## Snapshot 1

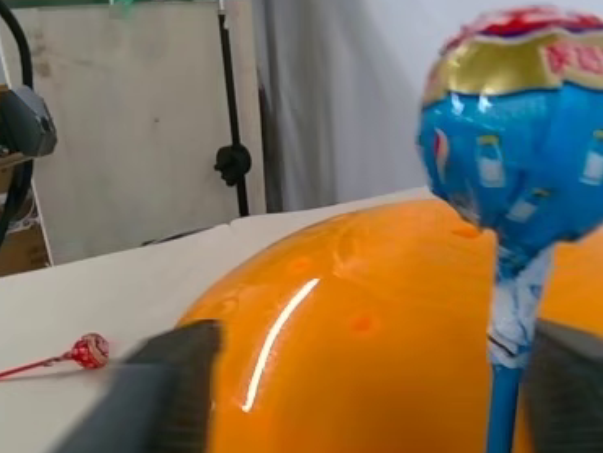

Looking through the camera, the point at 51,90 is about 96.4 cm away.
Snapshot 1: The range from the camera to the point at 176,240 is 68.9 cm.
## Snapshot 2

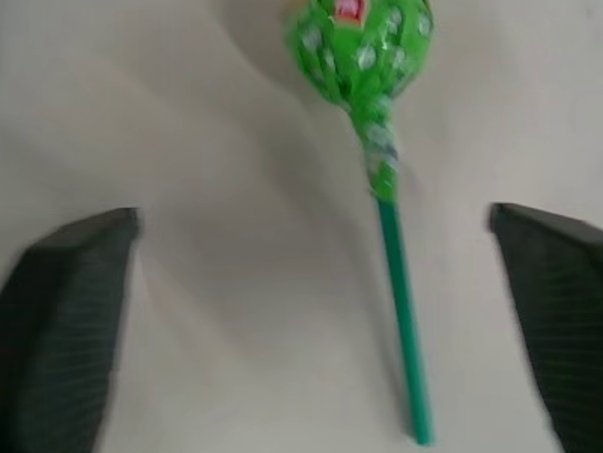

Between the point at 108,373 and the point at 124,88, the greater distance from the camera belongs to the point at 124,88.
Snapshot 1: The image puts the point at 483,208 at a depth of 7.8 cm.
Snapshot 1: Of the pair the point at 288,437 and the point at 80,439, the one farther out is the point at 288,437.
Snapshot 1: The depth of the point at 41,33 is 94.6 cm.
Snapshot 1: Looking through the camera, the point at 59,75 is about 96.4 cm away.
